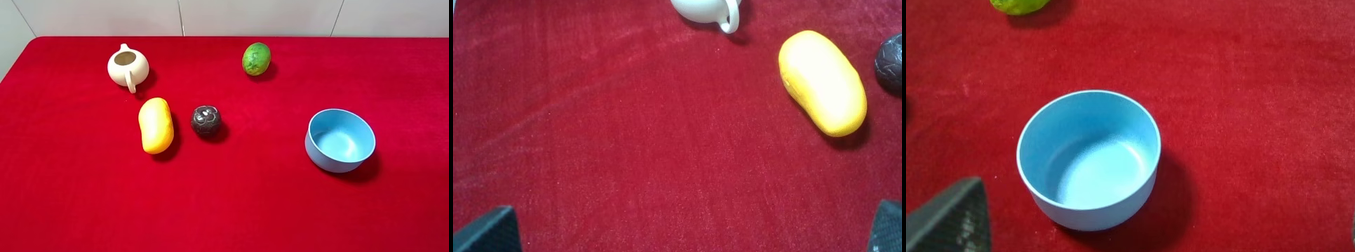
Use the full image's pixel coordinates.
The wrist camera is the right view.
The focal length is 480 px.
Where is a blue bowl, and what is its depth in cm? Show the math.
Position in the image: (1032, 138)
Opposite edges: (1058, 98), (1129, 218)
Size in the image = √((1129 − 1058)² + (218 − 98)²) = 139 px
Physical size ≈ 11.8 cm
Distance = focal length × physical size / size in the image = 480 × 11.8 / 139 = 40.7 cm
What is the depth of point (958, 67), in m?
0.517
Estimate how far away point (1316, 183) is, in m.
0.434
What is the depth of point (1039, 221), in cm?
40.4
